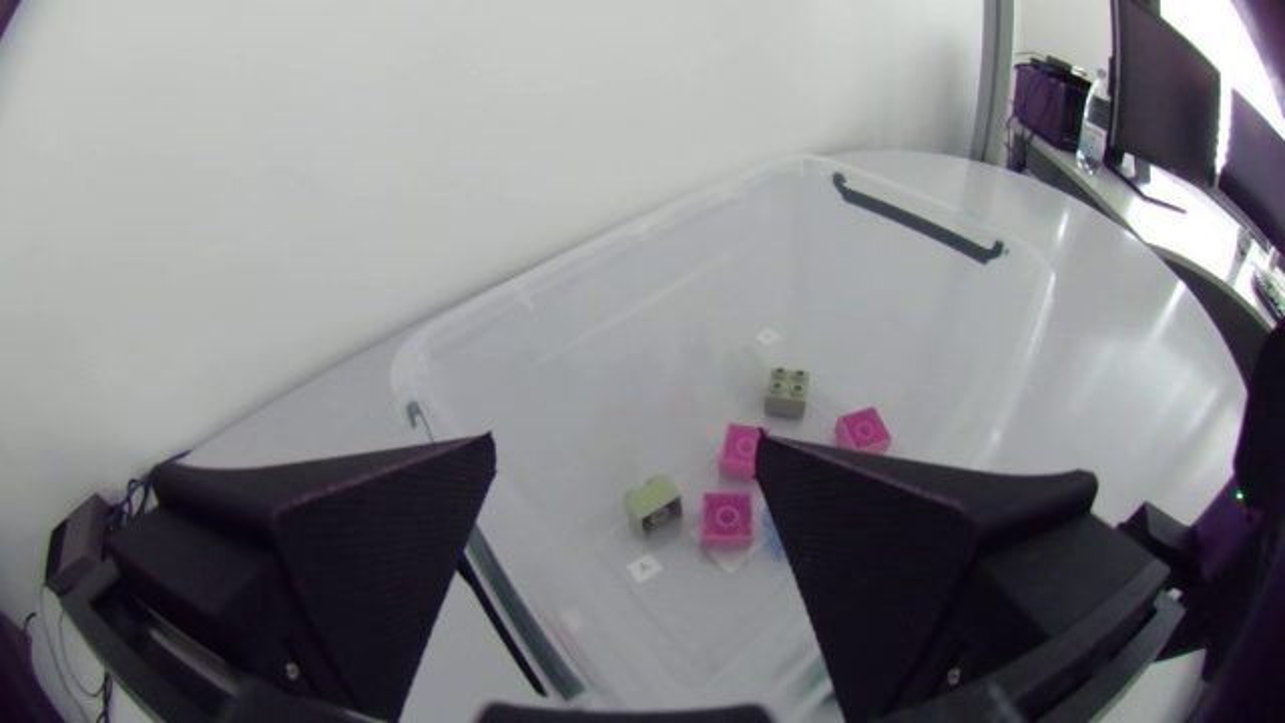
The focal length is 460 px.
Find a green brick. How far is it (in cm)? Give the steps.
Location: (653, 501)
Endpoints: (629, 516), (677, 490)
Size in the image = sqrt((677 - 629)^2 + (516 - 490)^2) = 55 px
True size: about 3.4 cm
Depth = focal length * true size / size in the image = 460 * 3.4 / 55 = 28.4 cm
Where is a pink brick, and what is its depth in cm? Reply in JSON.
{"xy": [864, 434], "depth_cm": 28.3}
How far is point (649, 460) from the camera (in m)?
0.32
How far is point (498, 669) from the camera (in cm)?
21.3
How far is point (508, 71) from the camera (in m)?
0.41
